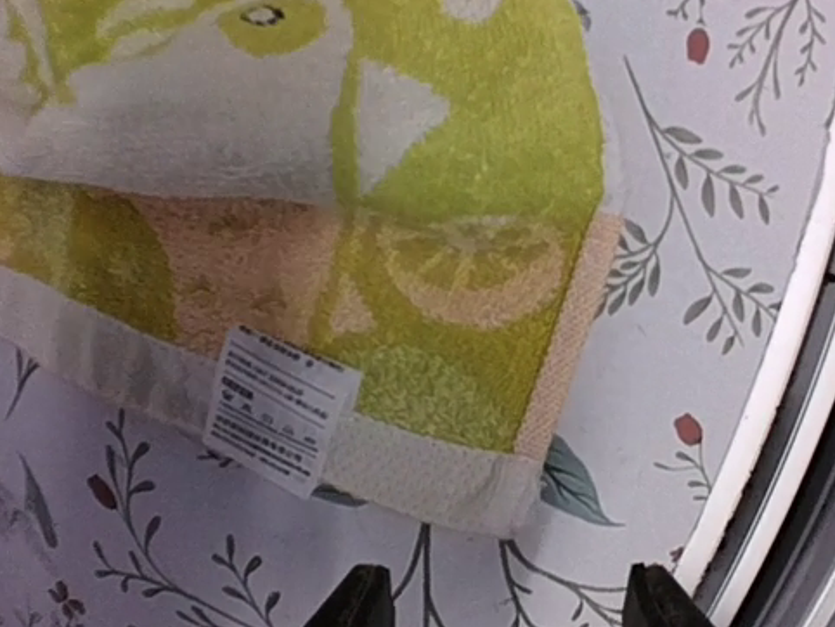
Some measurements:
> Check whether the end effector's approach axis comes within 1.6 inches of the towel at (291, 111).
no
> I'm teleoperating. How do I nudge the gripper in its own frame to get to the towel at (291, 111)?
left: 1.5 inches, up: 2.9 inches, forward: 1.5 inches
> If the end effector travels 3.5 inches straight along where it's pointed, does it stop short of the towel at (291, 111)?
no
